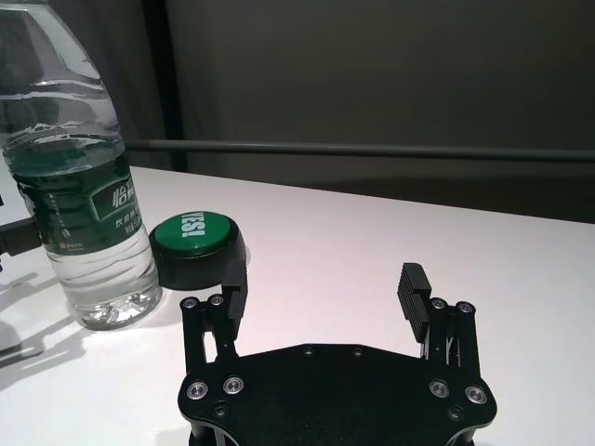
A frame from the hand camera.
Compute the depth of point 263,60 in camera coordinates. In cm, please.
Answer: Around 81.3 cm.
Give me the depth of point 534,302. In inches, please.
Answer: Around 11.7 in.
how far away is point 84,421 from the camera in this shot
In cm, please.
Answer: Around 21.0 cm.
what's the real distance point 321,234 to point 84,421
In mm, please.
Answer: Around 254 mm.
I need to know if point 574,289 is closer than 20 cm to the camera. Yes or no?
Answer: No.
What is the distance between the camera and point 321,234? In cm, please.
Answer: Around 38.8 cm.
